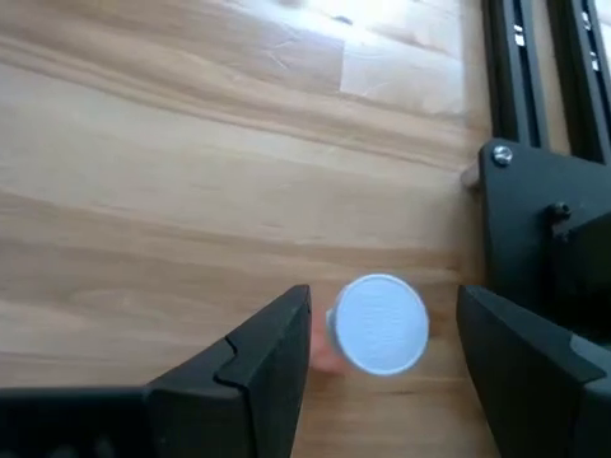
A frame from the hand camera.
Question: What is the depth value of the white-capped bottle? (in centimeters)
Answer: 10.9 cm.

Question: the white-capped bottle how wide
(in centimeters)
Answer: 2.8 cm.

